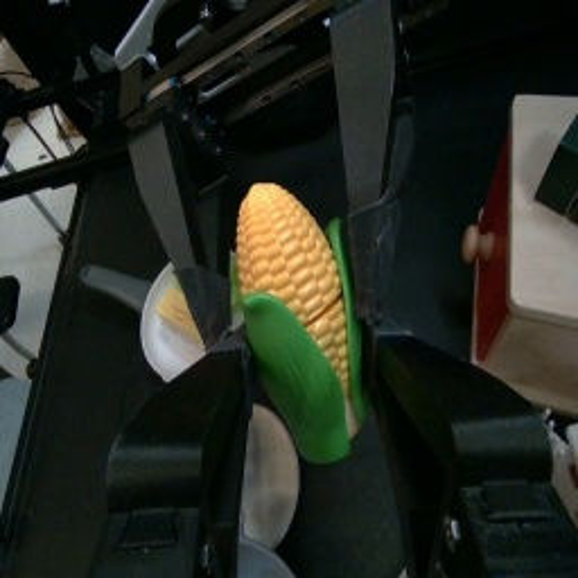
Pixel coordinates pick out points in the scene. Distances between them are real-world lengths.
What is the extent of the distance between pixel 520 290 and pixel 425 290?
16.5 cm

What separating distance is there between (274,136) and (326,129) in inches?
3.50

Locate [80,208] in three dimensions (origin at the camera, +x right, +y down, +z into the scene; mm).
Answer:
(-382, -112, 645)

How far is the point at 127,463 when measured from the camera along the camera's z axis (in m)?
0.071

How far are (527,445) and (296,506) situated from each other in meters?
0.334

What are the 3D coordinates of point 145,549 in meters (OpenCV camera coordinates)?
(-0.027, 0.037, 0.067)

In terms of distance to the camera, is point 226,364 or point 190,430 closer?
point 190,430

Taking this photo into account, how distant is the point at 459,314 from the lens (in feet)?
1.340

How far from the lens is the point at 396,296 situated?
43.6 cm

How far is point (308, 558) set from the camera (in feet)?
1.137

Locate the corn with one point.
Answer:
(294, 283)

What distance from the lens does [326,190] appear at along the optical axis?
53.3 centimetres

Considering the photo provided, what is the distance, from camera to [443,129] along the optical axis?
1.760 ft

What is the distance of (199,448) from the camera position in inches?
2.84

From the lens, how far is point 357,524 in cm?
34.9

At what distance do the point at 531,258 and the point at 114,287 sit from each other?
0.498 metres

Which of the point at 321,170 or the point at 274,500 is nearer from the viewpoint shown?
the point at 274,500

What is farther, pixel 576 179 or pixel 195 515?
pixel 576 179
